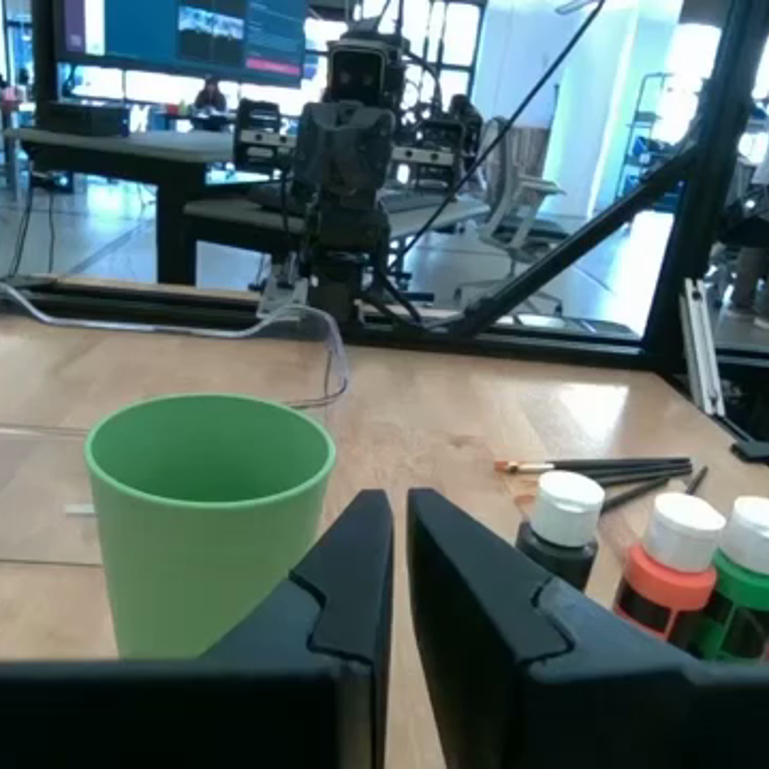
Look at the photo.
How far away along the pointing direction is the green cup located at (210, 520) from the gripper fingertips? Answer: 8.4 cm
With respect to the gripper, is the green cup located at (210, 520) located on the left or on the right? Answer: Left
